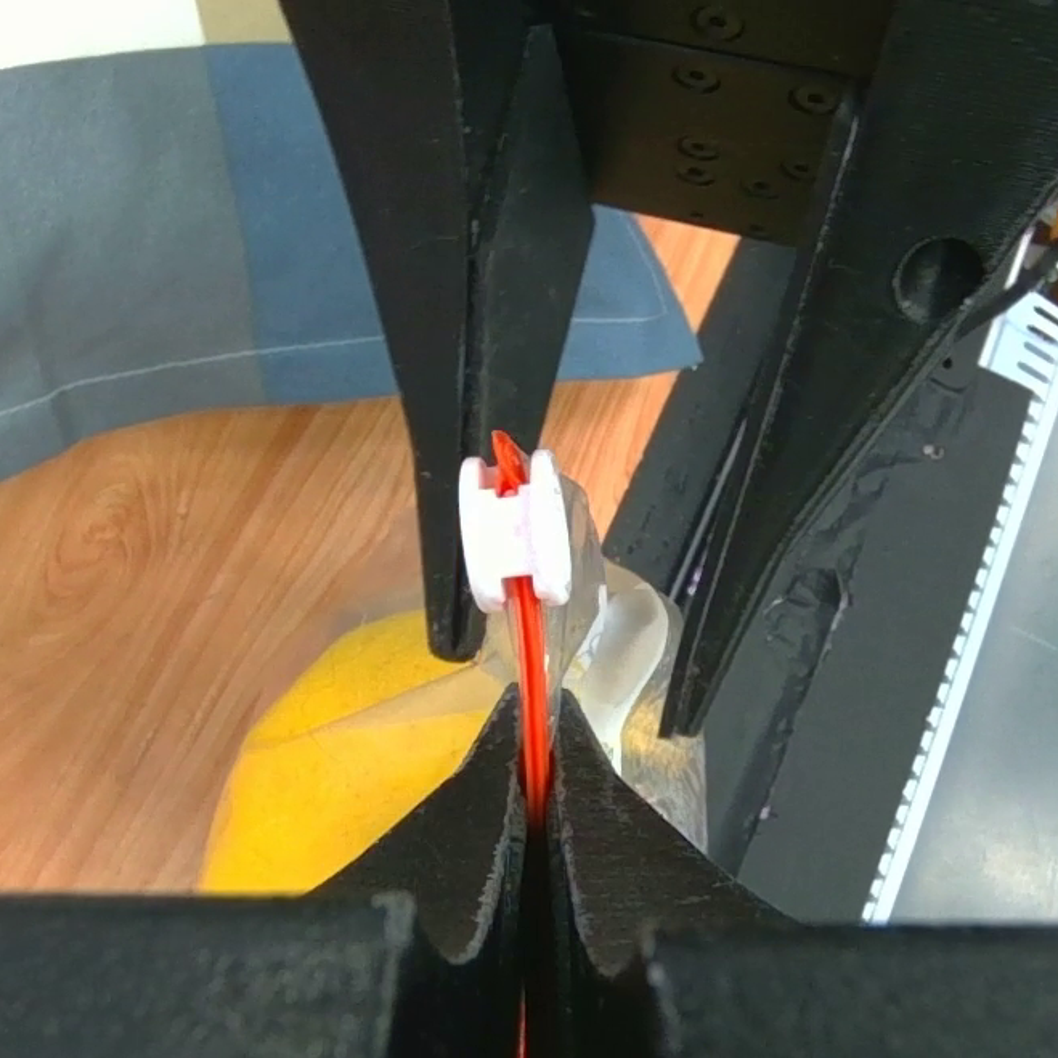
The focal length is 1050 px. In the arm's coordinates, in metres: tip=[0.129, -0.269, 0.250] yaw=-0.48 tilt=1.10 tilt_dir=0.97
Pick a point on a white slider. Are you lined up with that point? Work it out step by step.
White slider: at (511, 519)
Where the gripper would land, going straight down: (390, 769)
Gap right in the image ≈ -0.011 m (measured in the arm's xy plane; from this camera angle, the point appears right of the landing spot)
Gap up in the image ≈ 0.019 m
Image right, in the arm's axes = (cos(yaw), sin(yaw)) = (cos(-0.48), sin(-0.48)) = (0.887, -0.462)
Image up, in the arm's axes = (-sin(yaw), cos(yaw)) = (0.462, 0.887)
Move = gap right × image right + gap up × image up = -0.011 × (0.887, -0.462) + 0.019 × (0.462, 0.887) = (-0.001, 0.022) m
Goal = tip + move = (0.129, -0.269) + (-0.001, 0.022) = (0.128, -0.247) m
Length of the move = √((-0.001)² + 0.022²) = 0.022 m
Lined up (within 0.02 m)? 0.022 ≥ 0.02, so no
